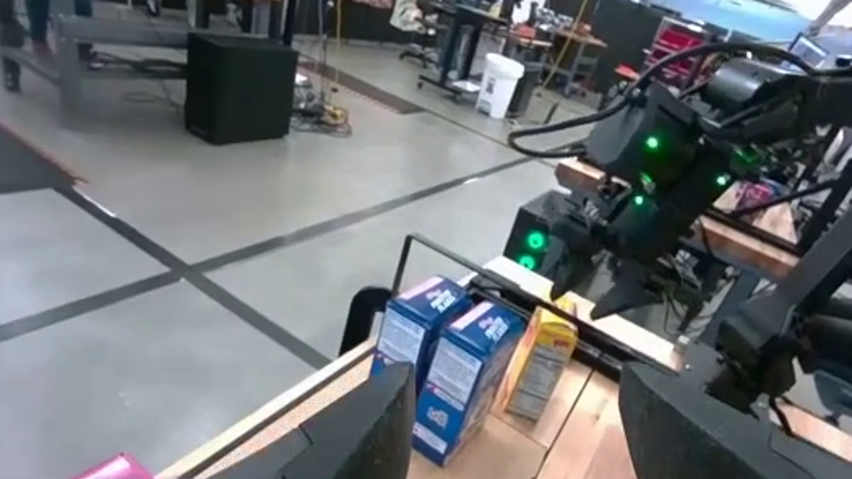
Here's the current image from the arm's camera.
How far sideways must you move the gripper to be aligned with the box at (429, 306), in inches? 1.9 to the left
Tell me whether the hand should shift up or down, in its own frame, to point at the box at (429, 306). down
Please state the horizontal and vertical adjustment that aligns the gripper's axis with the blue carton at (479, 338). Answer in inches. 0.4 to the left; 4.3 down
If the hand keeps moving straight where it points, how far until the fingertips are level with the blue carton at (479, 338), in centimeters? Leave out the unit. 26.2
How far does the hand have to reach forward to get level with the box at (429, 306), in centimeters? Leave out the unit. 28.3
